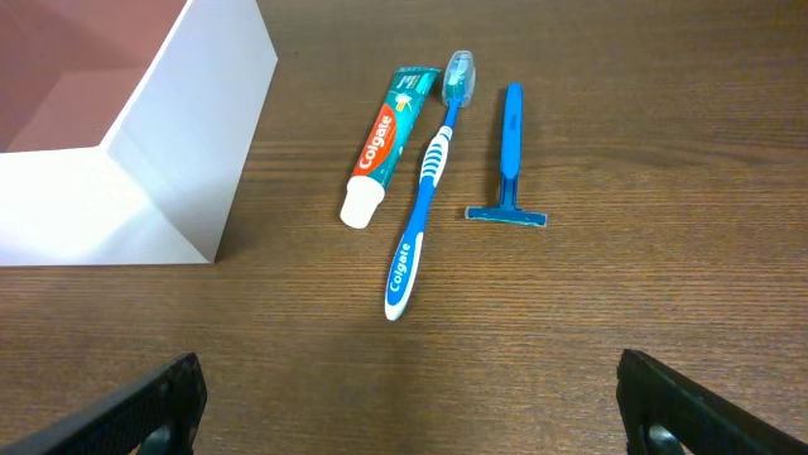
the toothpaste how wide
0.8 inches
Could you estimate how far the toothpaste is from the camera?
11.4 inches
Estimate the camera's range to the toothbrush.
10.6 inches
